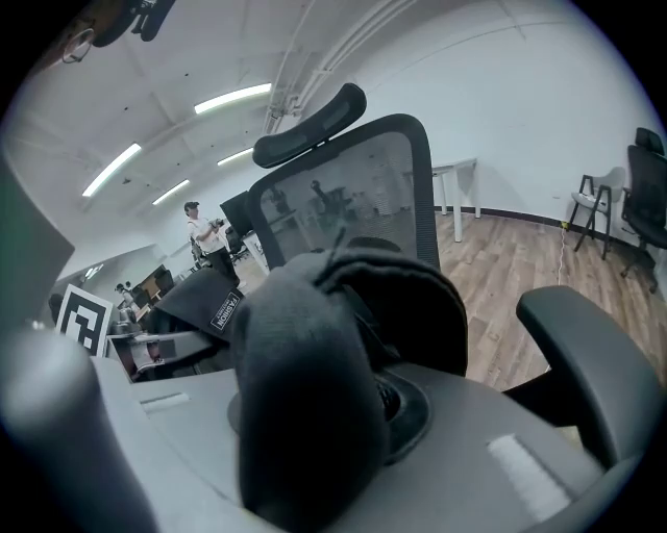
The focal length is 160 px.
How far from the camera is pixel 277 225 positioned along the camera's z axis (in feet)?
1.453

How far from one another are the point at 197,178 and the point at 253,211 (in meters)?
5.571

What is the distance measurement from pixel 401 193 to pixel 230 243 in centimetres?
538.6

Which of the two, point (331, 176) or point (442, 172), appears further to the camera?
point (442, 172)

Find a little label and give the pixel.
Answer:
[225, 309]

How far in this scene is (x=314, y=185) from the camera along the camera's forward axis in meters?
0.398

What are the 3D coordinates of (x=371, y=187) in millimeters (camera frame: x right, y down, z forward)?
(90, -187, 339)

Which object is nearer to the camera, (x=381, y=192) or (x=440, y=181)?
(x=381, y=192)

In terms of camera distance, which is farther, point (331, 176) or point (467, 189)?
point (467, 189)

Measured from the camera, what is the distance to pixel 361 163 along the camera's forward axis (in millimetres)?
340

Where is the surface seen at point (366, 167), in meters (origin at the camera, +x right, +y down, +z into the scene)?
(0.081, -0.243, 0.336)

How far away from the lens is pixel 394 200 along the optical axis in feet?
1.037

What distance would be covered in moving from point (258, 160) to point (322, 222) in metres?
0.283

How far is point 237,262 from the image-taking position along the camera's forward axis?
4722 mm

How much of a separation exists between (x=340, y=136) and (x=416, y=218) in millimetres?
287

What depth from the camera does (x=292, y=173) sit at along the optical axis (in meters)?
0.412

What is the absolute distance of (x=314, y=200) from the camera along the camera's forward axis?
404mm

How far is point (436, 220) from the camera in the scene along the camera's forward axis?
1.922 metres
